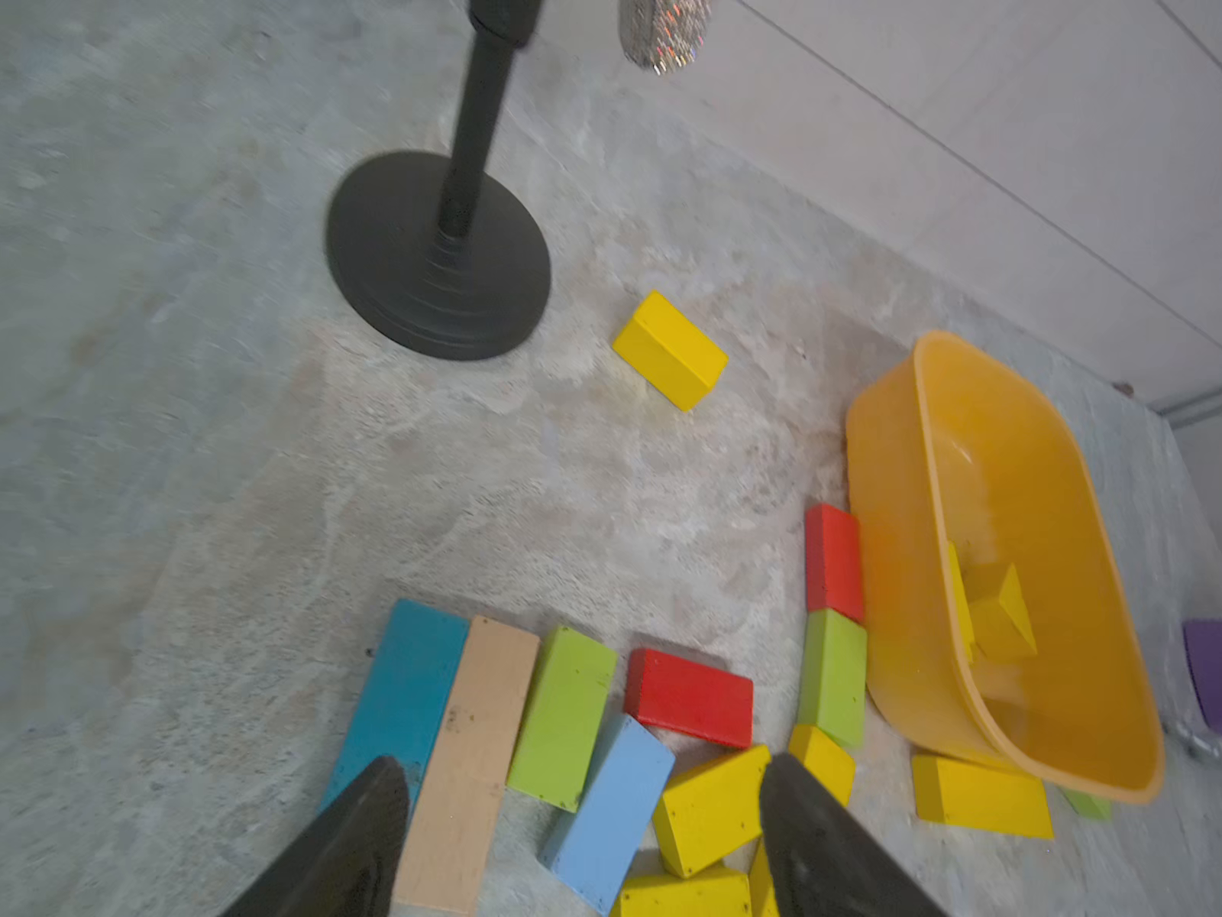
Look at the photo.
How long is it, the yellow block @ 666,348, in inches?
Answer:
2.1 in.
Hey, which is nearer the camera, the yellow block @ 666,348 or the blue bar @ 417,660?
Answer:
The blue bar.
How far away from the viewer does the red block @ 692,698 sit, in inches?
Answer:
8.7 in.
